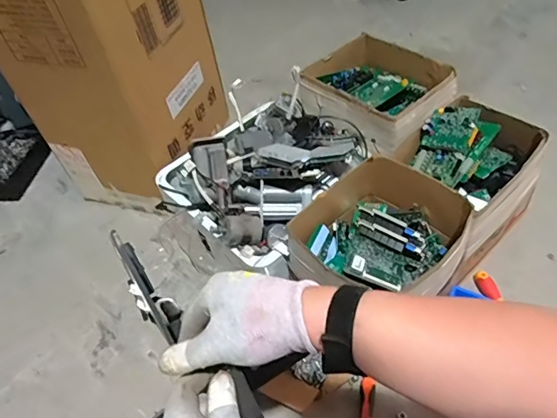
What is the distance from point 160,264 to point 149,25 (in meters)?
0.559

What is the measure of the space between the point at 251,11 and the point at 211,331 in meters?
1.841

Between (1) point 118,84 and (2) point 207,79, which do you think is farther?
(2) point 207,79

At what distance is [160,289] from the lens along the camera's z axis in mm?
1137

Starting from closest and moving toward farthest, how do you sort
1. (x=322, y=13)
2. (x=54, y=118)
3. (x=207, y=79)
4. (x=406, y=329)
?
(x=406, y=329), (x=54, y=118), (x=207, y=79), (x=322, y=13)

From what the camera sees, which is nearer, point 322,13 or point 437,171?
point 437,171

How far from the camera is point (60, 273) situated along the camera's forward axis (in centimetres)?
125.2

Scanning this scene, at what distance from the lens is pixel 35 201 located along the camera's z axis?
1.384 metres

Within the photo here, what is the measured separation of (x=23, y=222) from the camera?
133.9cm

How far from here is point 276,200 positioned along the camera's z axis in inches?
36.93

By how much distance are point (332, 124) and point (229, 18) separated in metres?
1.133

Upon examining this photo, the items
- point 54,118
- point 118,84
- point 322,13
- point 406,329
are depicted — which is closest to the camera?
point 406,329

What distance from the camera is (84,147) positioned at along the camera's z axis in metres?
1.146

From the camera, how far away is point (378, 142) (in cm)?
99.7

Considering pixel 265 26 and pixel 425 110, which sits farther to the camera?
pixel 265 26

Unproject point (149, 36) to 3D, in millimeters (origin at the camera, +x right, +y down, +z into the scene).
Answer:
(-269, -362, 998)

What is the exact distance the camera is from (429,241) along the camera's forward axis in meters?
0.937

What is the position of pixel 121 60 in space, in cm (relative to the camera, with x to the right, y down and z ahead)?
(-30.6, -29.1, 93.8)

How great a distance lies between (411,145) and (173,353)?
2.507ft

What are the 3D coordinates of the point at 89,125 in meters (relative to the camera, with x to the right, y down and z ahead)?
(-0.422, -0.187, 1.075)

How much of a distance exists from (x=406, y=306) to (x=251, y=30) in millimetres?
1771

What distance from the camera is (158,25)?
1.018m

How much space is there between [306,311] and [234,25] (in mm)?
1799
